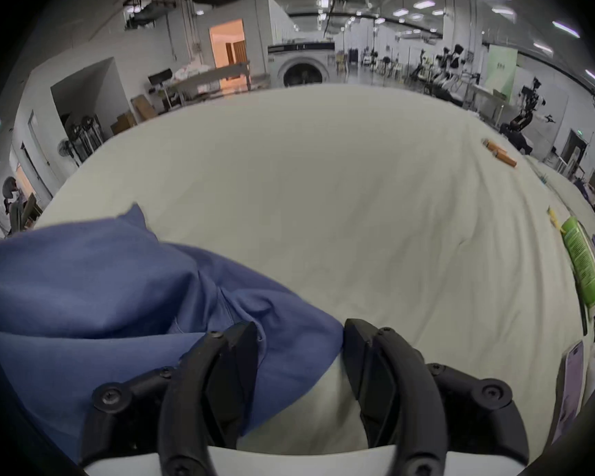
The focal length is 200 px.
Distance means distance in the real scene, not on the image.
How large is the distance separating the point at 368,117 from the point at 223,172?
12.05 inches

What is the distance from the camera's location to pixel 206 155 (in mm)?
282

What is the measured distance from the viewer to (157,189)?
24.3 centimetres

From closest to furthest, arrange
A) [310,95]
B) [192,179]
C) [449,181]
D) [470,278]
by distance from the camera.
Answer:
[470,278] → [449,181] → [192,179] → [310,95]

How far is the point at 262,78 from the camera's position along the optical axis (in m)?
4.71

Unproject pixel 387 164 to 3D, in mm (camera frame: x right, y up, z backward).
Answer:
(116, 95, -222)

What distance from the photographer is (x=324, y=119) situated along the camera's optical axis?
0.33 metres

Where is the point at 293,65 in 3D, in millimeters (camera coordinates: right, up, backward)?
(-46, 1520, -1282)

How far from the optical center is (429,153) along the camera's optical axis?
0.24 m

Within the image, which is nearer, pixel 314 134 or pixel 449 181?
pixel 449 181

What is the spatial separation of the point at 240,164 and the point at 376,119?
11.19 inches

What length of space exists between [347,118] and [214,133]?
0.27m

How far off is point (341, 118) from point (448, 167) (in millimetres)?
223

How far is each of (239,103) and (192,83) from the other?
61.81 inches

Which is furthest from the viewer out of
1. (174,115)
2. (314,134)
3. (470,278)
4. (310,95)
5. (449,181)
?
(174,115)

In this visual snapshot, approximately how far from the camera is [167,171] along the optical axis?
27.0 centimetres

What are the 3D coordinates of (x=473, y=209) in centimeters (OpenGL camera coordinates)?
(21.5, 3.6, -17.3)

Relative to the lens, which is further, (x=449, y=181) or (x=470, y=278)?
(x=449, y=181)

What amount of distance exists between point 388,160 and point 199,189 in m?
0.25

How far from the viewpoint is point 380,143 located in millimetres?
256

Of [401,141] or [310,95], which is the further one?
[310,95]

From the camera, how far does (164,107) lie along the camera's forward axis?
12.969ft

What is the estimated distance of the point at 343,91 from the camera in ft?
1.69
